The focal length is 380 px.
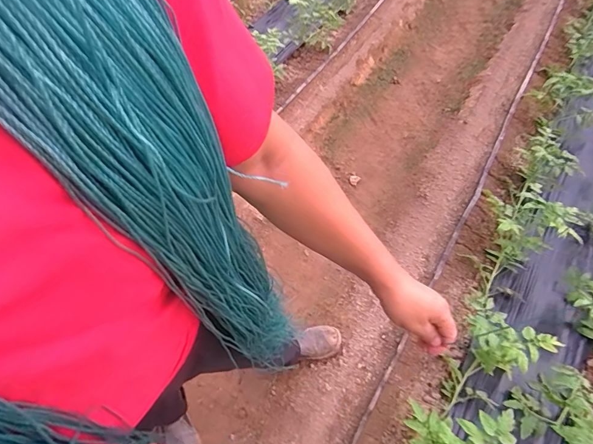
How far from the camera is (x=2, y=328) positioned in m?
0.160

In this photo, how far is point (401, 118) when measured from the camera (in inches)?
73.43

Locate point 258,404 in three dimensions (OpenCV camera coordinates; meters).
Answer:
(-0.118, 0.564, 1.172)

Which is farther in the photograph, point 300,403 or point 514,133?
point 514,133

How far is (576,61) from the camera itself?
2.079m

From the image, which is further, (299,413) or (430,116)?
(430,116)

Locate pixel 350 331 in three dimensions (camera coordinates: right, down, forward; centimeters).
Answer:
(17.5, 35.7, 124.0)

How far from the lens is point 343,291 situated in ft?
4.425

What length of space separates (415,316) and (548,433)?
1.053 m

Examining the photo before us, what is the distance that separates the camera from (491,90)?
188.2 cm

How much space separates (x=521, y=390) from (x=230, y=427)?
88.7 cm

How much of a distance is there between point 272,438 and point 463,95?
1834mm

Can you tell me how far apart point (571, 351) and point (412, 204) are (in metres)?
0.717

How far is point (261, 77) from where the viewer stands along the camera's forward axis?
0.322 meters

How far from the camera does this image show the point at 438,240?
55.64 inches

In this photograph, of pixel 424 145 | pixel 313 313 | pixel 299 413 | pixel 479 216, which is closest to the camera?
pixel 299 413

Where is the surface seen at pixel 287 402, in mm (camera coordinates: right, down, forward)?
(-26, 551, 1161)

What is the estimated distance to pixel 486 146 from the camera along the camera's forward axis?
1661mm

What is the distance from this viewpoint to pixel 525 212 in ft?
4.354

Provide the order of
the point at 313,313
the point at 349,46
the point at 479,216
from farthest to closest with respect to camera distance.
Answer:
the point at 349,46, the point at 479,216, the point at 313,313

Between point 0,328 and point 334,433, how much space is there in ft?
3.570

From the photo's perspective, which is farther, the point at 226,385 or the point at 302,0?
the point at 302,0

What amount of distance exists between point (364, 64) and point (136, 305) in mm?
1947
